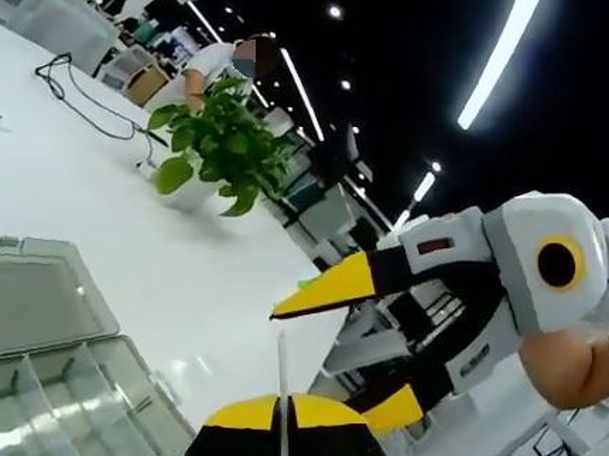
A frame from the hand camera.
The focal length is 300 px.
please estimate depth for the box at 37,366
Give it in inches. Maybe 4.9 inches.
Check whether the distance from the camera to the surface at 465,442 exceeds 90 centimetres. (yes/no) Yes.
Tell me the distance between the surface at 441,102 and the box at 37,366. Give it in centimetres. ~388.0 centimetres
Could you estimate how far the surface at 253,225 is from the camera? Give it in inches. 47.3 inches or so.
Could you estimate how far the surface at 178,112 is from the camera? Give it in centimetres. 57.1 centimetres or so.
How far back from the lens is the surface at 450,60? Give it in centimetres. It's roughly 248.4 centimetres from the lens.
